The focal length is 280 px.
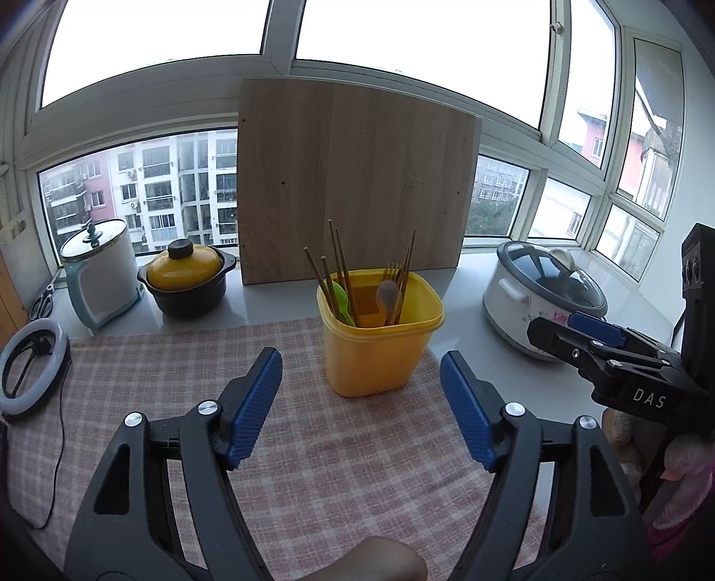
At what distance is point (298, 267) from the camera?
57.0 cm

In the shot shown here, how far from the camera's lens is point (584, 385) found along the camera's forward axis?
0.394m

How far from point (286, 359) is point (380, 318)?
0.157 m

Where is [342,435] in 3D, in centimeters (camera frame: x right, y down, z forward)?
(-2.0, 19.1, 30.6)

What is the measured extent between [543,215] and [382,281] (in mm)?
1044

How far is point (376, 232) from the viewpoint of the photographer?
1.969 ft

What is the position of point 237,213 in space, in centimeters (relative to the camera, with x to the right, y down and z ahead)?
(-22.8, -13.0, 47.6)

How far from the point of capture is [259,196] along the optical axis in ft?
1.561

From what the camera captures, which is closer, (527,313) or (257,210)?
(527,313)

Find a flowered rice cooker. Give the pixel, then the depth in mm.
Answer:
(536, 299), 397 mm

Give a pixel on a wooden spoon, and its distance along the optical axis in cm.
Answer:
(387, 296), 37.1 cm

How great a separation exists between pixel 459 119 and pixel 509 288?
16.11 inches

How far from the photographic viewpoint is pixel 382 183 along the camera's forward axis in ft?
1.808

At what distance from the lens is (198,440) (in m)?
0.058

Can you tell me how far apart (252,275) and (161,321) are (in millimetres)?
214

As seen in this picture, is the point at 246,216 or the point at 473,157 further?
the point at 473,157

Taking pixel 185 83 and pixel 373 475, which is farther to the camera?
pixel 185 83

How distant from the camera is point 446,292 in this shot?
24.49 inches

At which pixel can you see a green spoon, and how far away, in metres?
(341, 299), 0.334 metres

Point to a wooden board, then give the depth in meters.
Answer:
[357, 188], 0.538 meters

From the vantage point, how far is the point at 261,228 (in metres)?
0.504

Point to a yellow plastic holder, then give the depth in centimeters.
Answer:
(375, 352), 29.6 centimeters

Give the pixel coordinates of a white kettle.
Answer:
(101, 272)
